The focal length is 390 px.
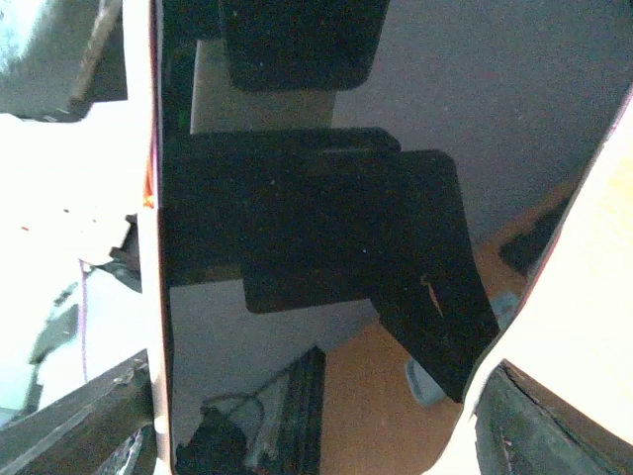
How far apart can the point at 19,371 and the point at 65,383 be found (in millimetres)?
274

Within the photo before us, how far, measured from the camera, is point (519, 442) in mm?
80

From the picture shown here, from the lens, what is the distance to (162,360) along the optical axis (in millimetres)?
88

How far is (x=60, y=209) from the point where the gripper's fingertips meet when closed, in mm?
439

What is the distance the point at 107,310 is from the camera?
2.434ft

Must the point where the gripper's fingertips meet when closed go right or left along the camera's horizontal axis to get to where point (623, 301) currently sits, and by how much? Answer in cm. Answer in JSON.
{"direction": "right", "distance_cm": 20.4}

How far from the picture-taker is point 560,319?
0.899 ft

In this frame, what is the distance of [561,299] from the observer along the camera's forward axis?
279 millimetres

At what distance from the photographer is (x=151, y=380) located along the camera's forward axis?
89 mm

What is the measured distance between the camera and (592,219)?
0.291 m

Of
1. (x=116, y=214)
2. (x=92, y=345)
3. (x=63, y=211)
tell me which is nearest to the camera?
(x=63, y=211)

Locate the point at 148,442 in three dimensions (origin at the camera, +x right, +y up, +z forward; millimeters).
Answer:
(-41, -50, 93)

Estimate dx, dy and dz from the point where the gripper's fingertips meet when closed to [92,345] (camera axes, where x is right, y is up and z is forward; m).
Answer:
(-0.417, -0.172, 0.616)

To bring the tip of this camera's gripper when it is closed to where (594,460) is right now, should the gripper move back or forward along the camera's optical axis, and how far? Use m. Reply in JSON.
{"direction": "back", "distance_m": 0.036}

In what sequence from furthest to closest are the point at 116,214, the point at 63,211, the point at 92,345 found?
1. the point at 92,345
2. the point at 116,214
3. the point at 63,211

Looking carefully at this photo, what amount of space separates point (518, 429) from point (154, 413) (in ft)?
0.267

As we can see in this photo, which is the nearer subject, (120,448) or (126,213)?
(120,448)

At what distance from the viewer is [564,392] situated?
253 mm

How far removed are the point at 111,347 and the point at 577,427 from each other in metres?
0.736

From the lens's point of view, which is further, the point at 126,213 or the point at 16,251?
the point at 16,251

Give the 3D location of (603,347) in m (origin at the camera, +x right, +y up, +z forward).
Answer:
(0.189, -0.074, 0.251)

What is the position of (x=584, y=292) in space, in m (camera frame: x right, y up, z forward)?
(0.191, -0.040, 0.273)

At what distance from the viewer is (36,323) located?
0.925 m

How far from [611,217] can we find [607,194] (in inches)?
0.80

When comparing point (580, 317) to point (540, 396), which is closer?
point (540, 396)

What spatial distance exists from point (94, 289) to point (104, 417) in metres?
0.877
